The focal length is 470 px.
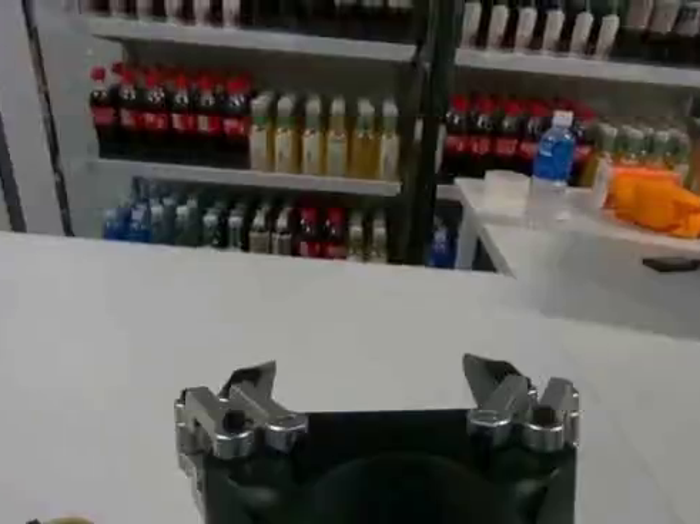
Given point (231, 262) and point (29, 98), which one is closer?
point (231, 262)

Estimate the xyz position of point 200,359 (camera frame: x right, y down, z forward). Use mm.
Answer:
(-136, 89, 432)

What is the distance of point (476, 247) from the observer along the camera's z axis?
1195 mm

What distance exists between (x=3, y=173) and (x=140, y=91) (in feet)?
3.490

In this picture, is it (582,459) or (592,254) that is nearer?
(582,459)

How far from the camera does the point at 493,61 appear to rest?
1.219 m

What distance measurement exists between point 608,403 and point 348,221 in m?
1.075

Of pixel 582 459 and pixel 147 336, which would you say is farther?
pixel 147 336

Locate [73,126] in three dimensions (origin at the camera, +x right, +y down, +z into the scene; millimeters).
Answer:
(-1067, -524, 1846)

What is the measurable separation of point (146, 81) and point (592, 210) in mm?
1165

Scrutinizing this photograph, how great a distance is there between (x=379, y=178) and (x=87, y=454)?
43.46 inches

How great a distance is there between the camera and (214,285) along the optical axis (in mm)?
566

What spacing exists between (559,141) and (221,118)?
34.57 inches

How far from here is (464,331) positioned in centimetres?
51.1

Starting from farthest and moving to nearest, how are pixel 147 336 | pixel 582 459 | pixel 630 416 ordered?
pixel 147 336
pixel 630 416
pixel 582 459

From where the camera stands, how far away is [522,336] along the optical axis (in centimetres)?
50.7

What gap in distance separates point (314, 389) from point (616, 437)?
0.251 meters

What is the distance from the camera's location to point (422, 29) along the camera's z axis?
1.141 metres

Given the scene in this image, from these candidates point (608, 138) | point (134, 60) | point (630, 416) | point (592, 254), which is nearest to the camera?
point (630, 416)

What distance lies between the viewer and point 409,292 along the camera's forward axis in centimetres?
58.5

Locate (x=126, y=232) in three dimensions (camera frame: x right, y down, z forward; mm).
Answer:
(-657, -85, 1400)

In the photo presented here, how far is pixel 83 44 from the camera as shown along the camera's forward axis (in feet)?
5.661

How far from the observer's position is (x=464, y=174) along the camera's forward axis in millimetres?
1331
